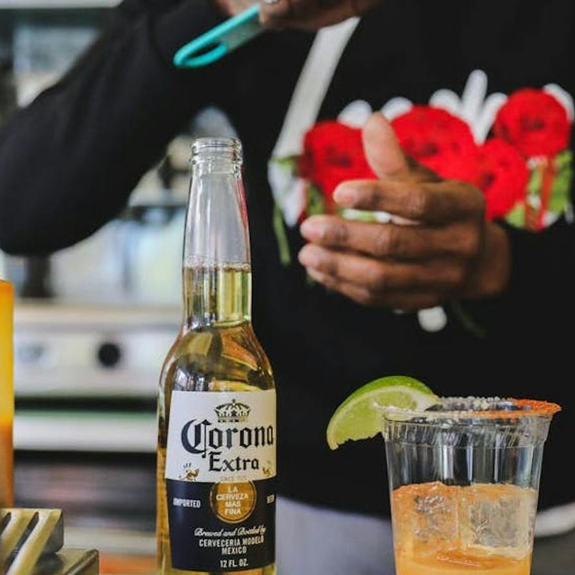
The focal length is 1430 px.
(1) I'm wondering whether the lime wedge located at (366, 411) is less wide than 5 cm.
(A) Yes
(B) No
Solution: (A)
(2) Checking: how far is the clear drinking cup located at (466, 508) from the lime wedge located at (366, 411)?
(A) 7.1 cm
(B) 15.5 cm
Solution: (A)
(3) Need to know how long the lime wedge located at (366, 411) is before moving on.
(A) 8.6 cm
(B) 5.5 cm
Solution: (B)
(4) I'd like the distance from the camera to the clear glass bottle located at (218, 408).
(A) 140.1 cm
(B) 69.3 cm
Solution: (B)
